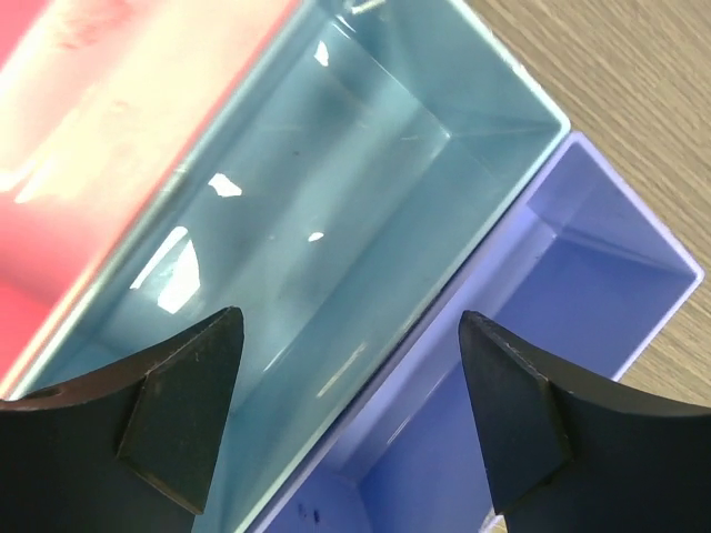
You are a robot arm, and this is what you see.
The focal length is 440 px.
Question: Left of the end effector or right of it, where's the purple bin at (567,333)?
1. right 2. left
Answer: 1. right

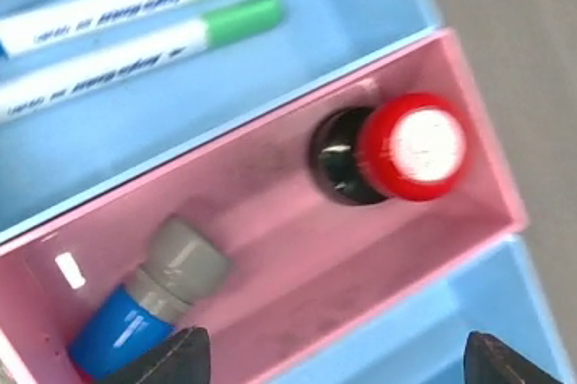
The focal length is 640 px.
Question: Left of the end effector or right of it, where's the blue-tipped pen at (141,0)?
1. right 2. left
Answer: 2. left

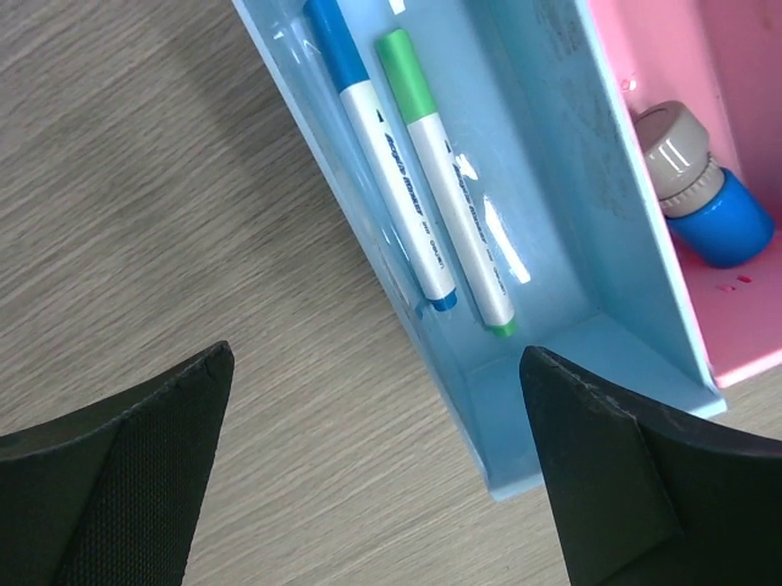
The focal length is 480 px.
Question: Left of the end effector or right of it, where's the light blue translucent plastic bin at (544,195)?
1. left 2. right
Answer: 2. right

